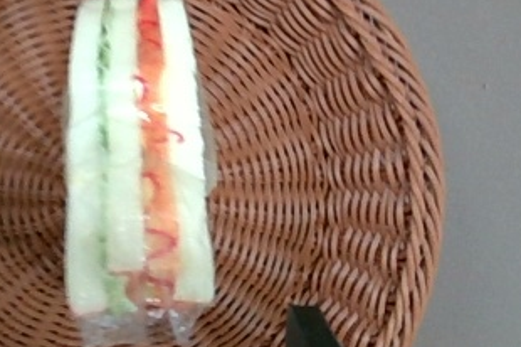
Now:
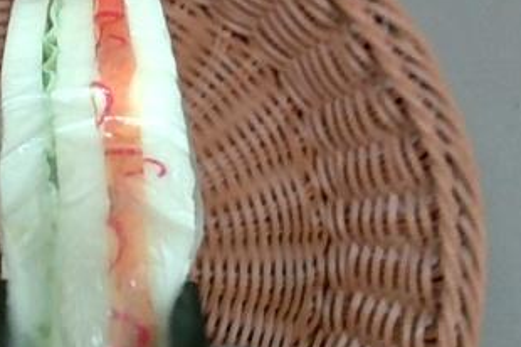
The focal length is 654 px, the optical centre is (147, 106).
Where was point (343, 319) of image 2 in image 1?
[338, 249]
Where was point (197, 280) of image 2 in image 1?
[225, 214]
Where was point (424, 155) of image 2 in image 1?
[399, 119]
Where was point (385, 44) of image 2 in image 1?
[371, 34]
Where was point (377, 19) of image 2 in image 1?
[365, 15]
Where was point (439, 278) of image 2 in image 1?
[409, 213]
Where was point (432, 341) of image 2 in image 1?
[403, 260]
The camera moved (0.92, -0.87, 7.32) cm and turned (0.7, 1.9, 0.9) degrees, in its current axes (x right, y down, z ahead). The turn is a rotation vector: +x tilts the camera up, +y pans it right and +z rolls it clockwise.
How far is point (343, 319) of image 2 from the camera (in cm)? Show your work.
Same point in image 1: (338, 249)
Lens distortion: small
Corrected for the turn = (338, 249) rotated by (-0.7, -1.9, -0.9) degrees = (317, 253)
Parallax in y = 253 - 319 = -66 px
Pixels from centre = 253 - 106 = 147 px
Depth = (focal length * move down - pixels from centre * move ahead) / parallax = (654 * (-0.87) - 147 * 7.32) / (-66) = (-568.98 - 1076.04) / (-66) = -1645.02 / (-66) = 24.9 cm
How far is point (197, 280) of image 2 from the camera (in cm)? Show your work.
Same point in image 1: (225, 214)
Lens distortion: small
Corrected for the turn = (225, 214) rotated by (-0.7, -1.9, -0.9) degrees = (205, 221)
Parallax in y = 221 - 280 = -59 px
Pixels from centre = 221 - 106 = 115 px
Depth = (focal length * move down - pixels from centre * move ahead) / parallax = (654 * (-0.87) - 115 * 7.32) / (-59) = (-568.98 - 841.8) / (-59) = -1410.78 / (-59) = 23.9 cm
